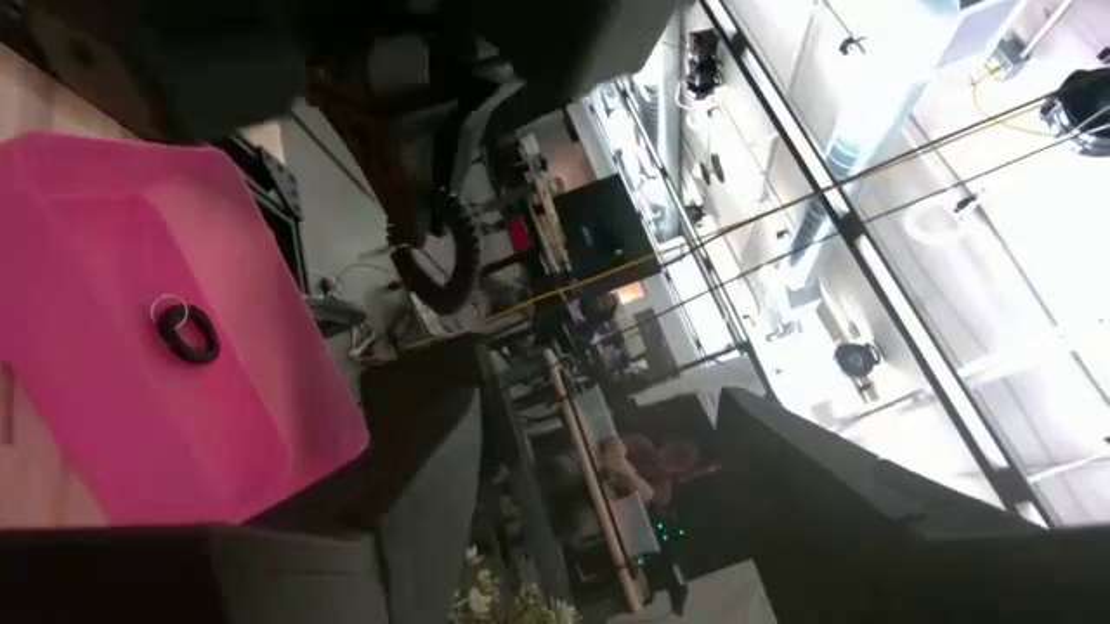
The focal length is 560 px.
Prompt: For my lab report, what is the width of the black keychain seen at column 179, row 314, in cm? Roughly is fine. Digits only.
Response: 5

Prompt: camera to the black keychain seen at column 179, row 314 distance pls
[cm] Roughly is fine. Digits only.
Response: 39

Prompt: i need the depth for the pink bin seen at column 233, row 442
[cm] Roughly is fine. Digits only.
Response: 42

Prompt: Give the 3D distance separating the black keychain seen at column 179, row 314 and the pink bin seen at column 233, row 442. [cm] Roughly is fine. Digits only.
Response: 10

